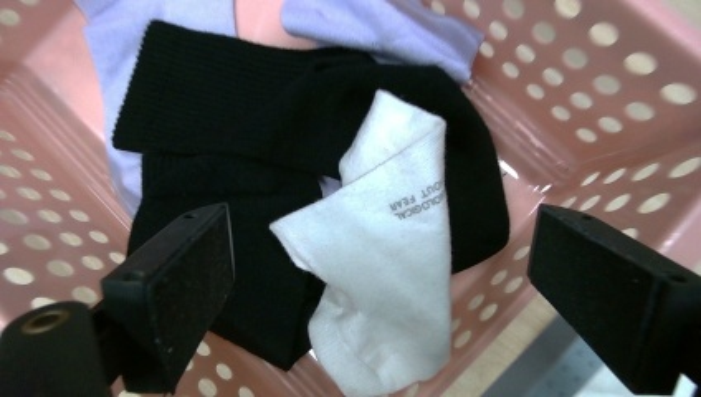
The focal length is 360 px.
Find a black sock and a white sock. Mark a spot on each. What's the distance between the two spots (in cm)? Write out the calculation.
Black sock: pixel (240, 139), depth ≈ 16.1 cm
White sock: pixel (384, 255), depth ≈ 13.2 cm
Offset in the image plane ≈ 7.8 cm
Depth offset = 16.1 − 13.2 = 2.9 cm
Distance = √(offset in the image plane² + depth offset²) = √(7.8² + 2.9²) = 8.3 cm
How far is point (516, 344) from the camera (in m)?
0.113
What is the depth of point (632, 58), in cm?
11.6
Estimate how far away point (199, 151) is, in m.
0.167
